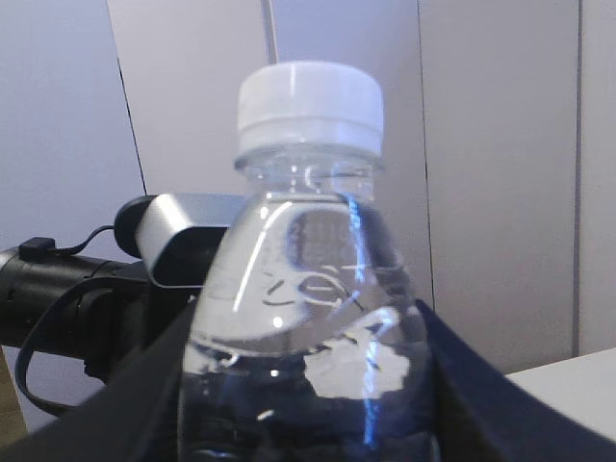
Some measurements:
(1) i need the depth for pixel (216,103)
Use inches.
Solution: 42.3
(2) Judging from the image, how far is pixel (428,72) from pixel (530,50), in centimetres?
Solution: 27.2
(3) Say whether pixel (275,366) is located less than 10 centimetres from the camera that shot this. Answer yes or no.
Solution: Yes
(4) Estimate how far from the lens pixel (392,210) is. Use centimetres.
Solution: 128.8
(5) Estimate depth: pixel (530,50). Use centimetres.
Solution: 122.0
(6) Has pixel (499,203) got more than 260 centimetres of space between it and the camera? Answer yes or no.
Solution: No
